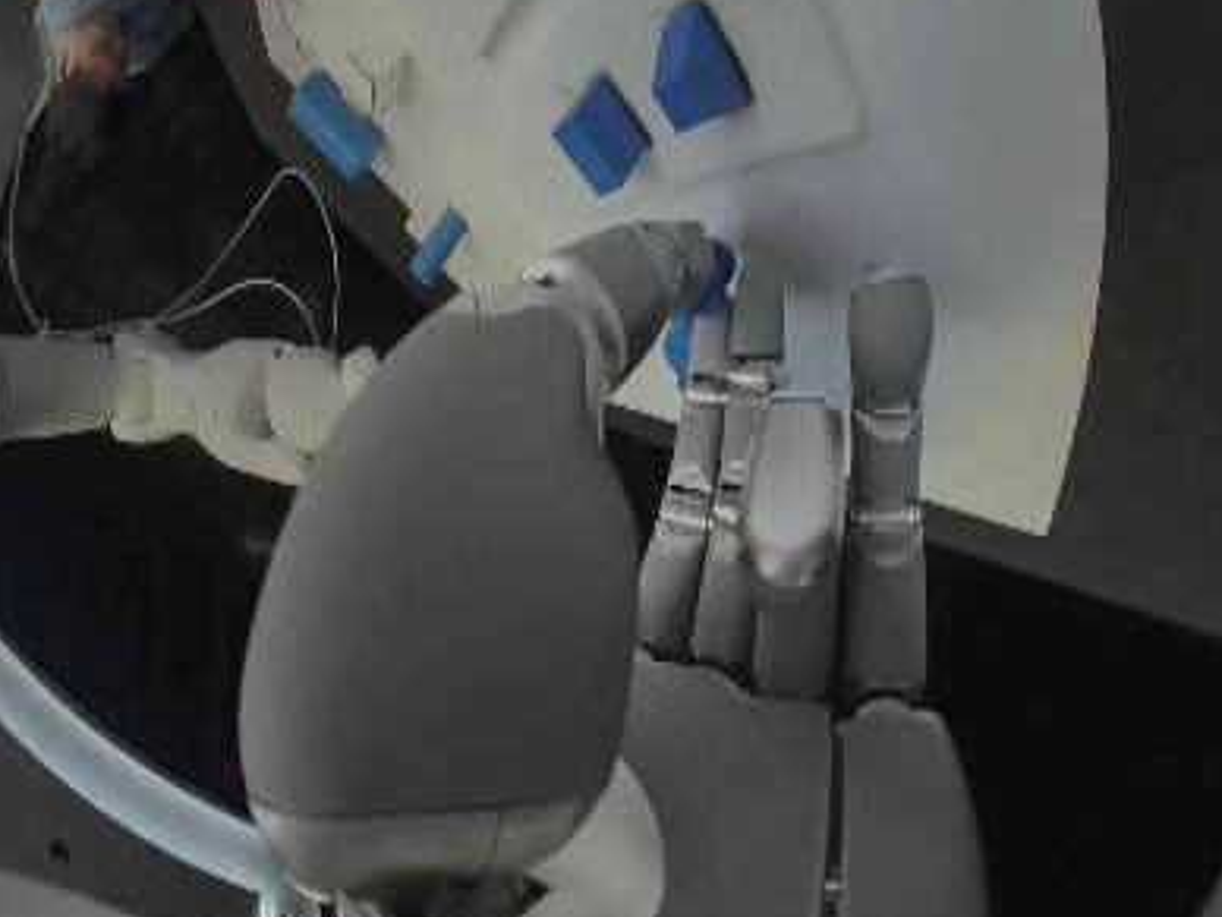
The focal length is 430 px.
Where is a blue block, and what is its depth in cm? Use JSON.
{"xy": [700, 77], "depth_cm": 7.6}
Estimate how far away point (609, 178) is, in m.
0.111
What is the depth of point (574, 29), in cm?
9.8
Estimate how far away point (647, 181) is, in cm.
12.7
